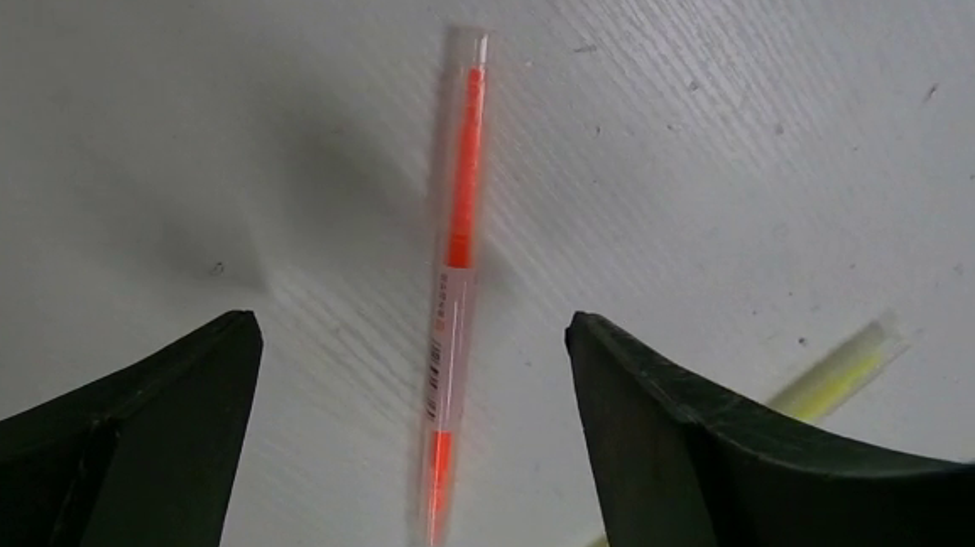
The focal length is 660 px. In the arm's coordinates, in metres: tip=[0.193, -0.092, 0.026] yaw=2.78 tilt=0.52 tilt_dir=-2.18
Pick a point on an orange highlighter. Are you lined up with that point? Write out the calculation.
Orange highlighter: pixel (458, 233)
Where the gripper would land: (405, 286)
Offset right in the image: about 0.014 m
Offset up in the image: about 0.015 m
Image right, in the arm's axes = (cos(yaw), sin(yaw)) = (cos(2.78), sin(2.78)) = (-0.935, 0.354)
Image up, in the arm's axes = (-sin(yaw), cos(yaw)) = (-0.354, -0.935)
Move = offset right * image right + offset up * image up = 0.014 * (-0.935, 0.354) + 0.015 * (-0.354, -0.935) = (-0.018, -0.009) m
New position = tip + move = (0.193, -0.092) + (-0.018, -0.009) = (0.175, -0.101) m
Distance to move = sqrt((-0.018)^2 + (-0.009)^2) = 0.02012 m
Lined up (within 0.02 m)? 0.02012 >= 0.02, so no
